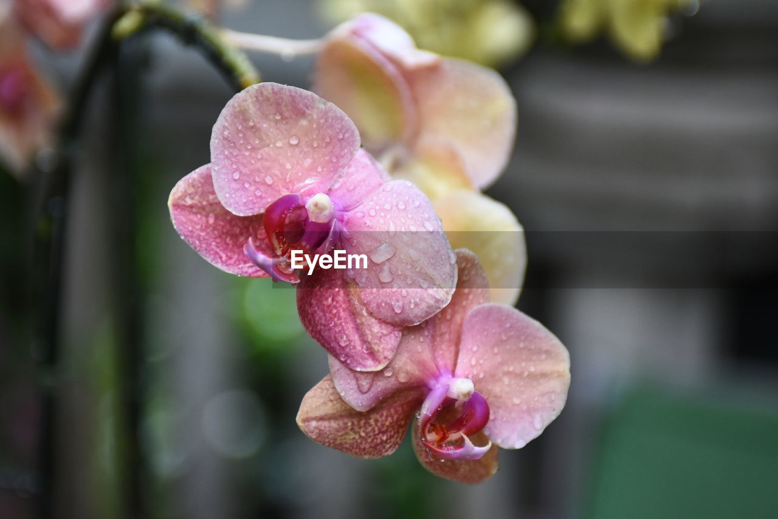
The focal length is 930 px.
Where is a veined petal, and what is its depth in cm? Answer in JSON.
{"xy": [278, 146], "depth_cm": 22.7}
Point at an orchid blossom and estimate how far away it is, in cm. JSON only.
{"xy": [431, 131], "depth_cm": 29.2}
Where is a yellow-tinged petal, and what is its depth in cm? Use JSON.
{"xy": [468, 114], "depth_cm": 28.8}
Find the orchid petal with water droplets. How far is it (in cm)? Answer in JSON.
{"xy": [513, 372], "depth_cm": 24.3}
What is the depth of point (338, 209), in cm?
23.5
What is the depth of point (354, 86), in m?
0.292
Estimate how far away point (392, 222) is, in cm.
23.0
